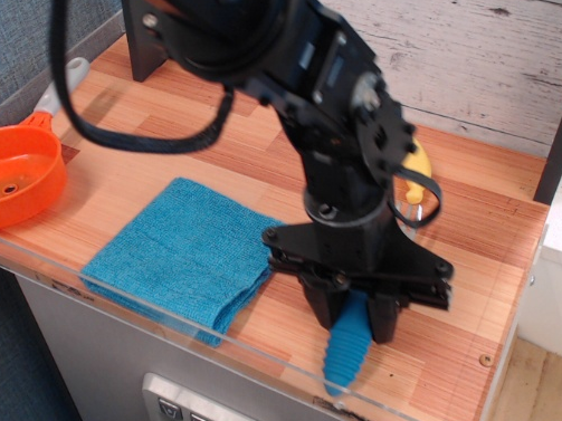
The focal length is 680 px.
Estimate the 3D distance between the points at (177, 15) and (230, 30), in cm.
1.6
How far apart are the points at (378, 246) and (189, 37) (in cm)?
17.7
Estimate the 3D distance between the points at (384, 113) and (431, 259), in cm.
9.7
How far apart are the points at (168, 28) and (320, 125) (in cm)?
11.3
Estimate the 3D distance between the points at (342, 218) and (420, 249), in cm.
5.9
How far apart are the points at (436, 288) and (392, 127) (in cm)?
9.9
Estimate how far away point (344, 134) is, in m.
0.298
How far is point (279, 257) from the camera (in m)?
0.382
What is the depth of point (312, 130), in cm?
30.4
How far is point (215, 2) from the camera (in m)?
0.184
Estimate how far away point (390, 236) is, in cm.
35.6
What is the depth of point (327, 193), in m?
0.311
